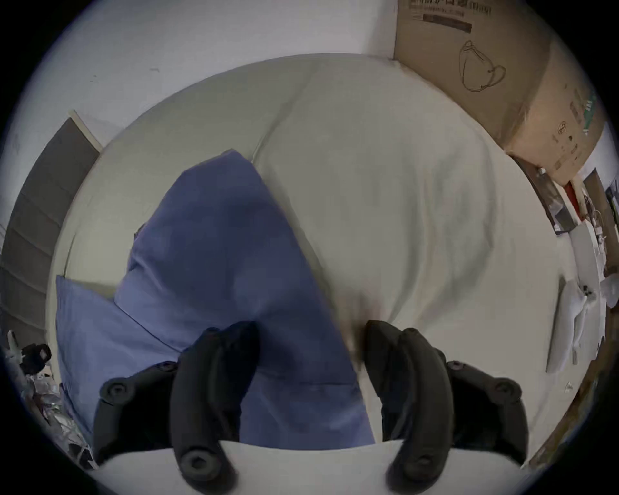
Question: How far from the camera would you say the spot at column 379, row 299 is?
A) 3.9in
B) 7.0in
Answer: A

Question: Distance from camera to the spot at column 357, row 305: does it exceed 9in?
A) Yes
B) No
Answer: B

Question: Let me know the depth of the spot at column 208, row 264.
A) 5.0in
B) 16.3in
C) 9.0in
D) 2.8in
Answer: A

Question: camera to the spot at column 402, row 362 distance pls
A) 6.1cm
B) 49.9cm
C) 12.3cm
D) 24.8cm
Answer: A

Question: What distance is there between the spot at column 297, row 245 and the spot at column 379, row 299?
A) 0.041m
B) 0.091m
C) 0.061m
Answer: C

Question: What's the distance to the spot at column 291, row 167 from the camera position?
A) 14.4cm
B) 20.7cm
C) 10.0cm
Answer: A

